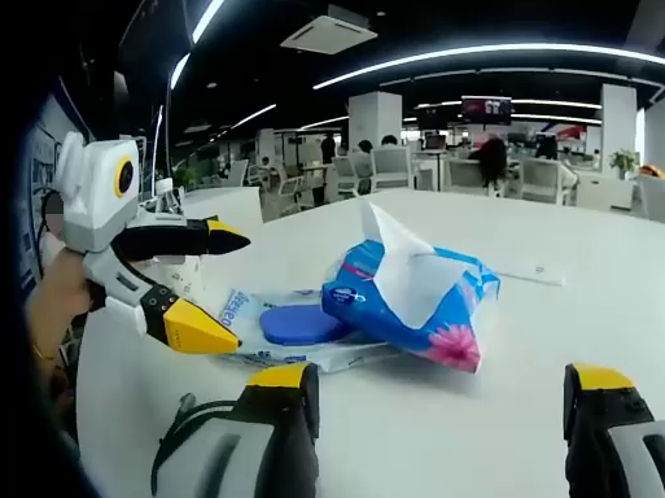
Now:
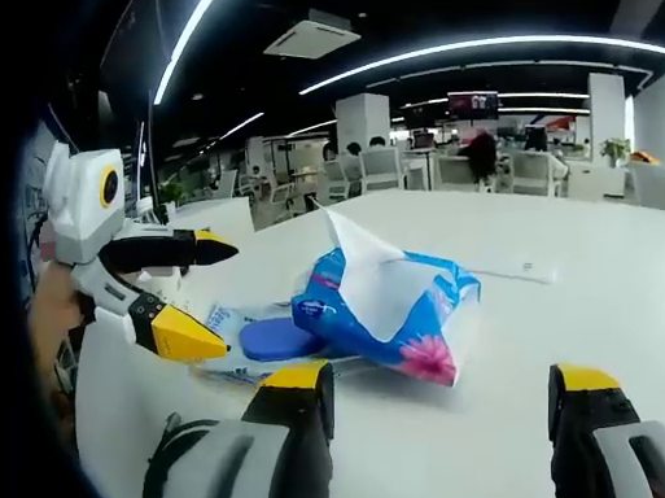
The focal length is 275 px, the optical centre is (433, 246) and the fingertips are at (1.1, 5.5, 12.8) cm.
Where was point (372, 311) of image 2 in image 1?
[403, 300]
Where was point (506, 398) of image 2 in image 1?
[521, 389]
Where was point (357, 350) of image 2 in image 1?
[384, 337]
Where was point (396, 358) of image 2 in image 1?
[423, 345]
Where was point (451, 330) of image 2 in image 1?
[477, 321]
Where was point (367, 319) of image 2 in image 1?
[399, 307]
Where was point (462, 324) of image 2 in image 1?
[484, 318]
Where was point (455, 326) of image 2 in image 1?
[480, 318]
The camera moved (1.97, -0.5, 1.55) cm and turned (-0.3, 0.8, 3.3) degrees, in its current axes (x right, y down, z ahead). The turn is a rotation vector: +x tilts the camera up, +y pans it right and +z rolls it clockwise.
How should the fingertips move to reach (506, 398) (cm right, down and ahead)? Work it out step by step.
Match in image 1: (521, 389)
Lens distortion: too large to triangulate
Estimated depth ≈ 17.6 cm
Right of the camera ≈ 5.4 cm
Down from the camera ≈ 11.3 cm
From the fingertips = (right, down, depth) - fingertips = (5.4, 11.3, 17.6) - (1.1, 5.5, 12.8) = (4.3, 5.8, 4.8) cm
Between the fingers? no
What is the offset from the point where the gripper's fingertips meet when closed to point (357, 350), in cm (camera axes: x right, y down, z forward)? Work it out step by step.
Match in image 1: (384, 337)
Lens distortion: too large to triangulate
Estimated depth ≈ 18.2 cm
Right of the camera ≈ -5.5 cm
Down from the camera ≈ 7.5 cm
From the fingertips = (right, down, depth) - fingertips = (-5.5, 7.5, 18.2) - (1.1, 5.5, 12.8) = (-6.6, 2.0, 5.4) cm
Between the fingers? no
